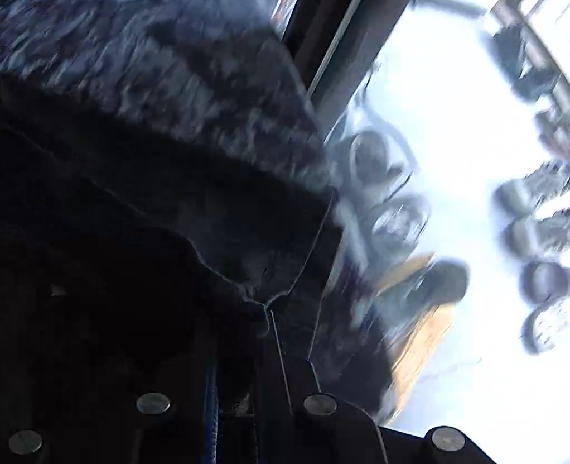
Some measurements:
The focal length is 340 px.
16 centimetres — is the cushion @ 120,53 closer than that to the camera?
Nope.
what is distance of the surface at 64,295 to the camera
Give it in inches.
Close to 5.8 inches.
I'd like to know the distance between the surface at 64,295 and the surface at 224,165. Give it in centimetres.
~12.4 centimetres
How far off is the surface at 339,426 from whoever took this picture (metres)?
The camera is 0.069 metres from the surface at 339,426.
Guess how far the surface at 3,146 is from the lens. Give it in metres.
It's about 0.155 metres away.
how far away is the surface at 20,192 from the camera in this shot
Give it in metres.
Roughly 0.153 metres from the viewpoint.
